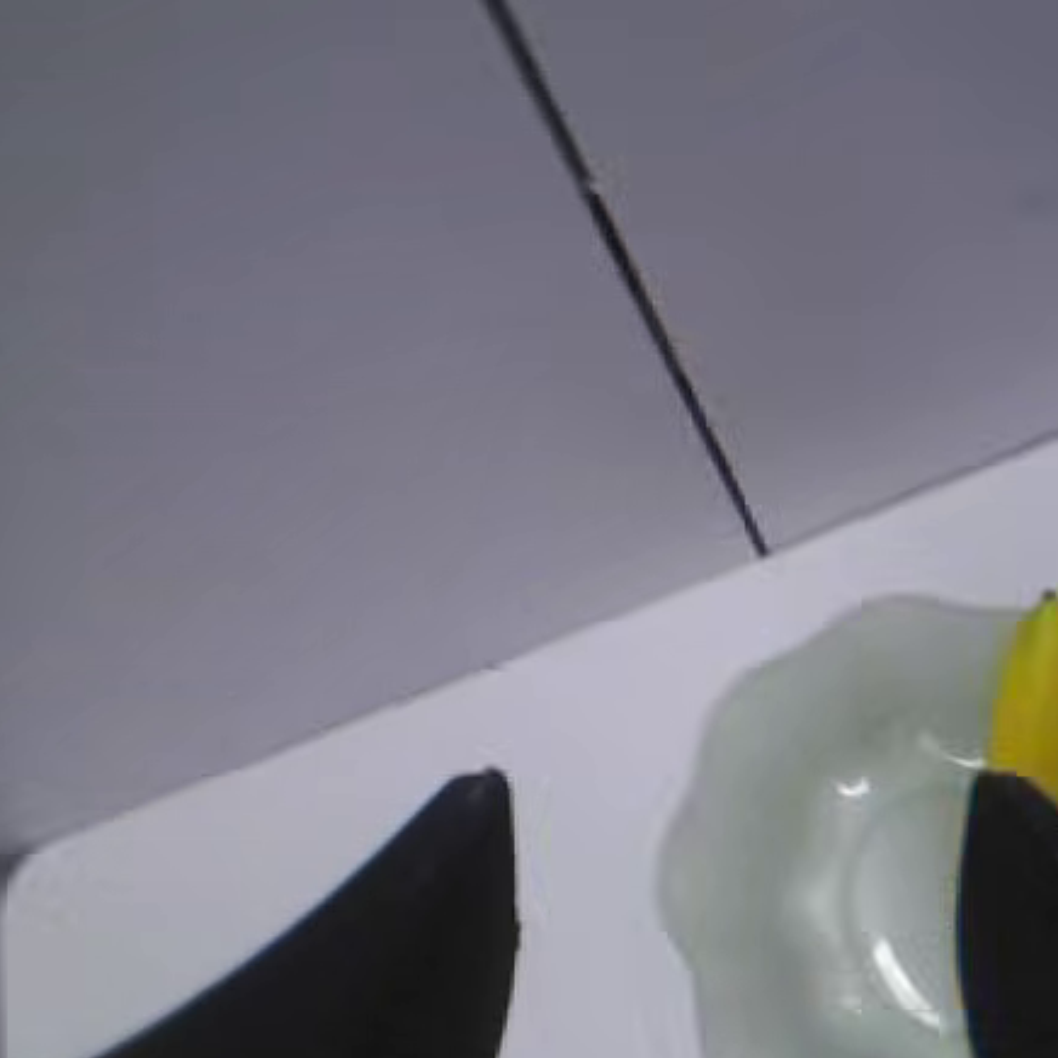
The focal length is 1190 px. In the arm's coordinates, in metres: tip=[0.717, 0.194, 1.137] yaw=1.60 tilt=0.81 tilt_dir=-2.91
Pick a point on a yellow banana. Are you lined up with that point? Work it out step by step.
Yellow banana: at (1042, 709)
Where the gripper would land, going straight down: (918, 1023)
Offset right in the picture ≈ 0.052 m
Offset up in the picture ≈ 0.098 m
Picture right, in the arm's axes = (cos(yaw), sin(yaw)) = (cos(1.60), sin(1.60)) = (-0.029, 1.000)
Picture up, in the arm's axes = (-sin(yaw), cos(yaw)) = (-1.000, -0.029)
Move = offset right · picture right + offset up · picture up = 0.052 · (-0.029, 1.000) + 0.098 · (-1.000, -0.029) = (-0.100, 0.049) m
Goal = tip + move = (0.717, 0.194) + (-0.100, 0.049) = (0.617, 0.243) m
Length of the move = √((-0.100)² + 0.049²) = 0.111 m
Lined up (within 0.02 m)? 0.111 ≥ 0.02, so no
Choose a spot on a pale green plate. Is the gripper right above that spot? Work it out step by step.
Pale green plate: at (768, 899)
Where the gripper would land, going straight down: (918, 1023)
Offset right in the picture ≈ -0.056 m
Offset up in the picture ≈ 0.045 m
Picture right, in the arm's axes = (cos(yaw), sin(yaw)) = (cos(1.60), sin(1.60)) = (-0.029, 1.000)
Picture up, in the arm's axes = (-sin(yaw), cos(yaw)) = (-1.000, -0.029)
Move = offset right · picture right + offset up · picture up = -0.056 · (-0.029, 1.000) + 0.045 · (-1.000, -0.029) = (-0.043, -0.057) m
Goal = tip + move = (0.717, 0.194) + (-0.043, -0.057) = (0.674, 0.137) m
Length of the move = √((-0.043)² + (-0.057)²) = 0.071 m
Lined up (within 0.02 m)? 0.071 ≥ 0.02, so no
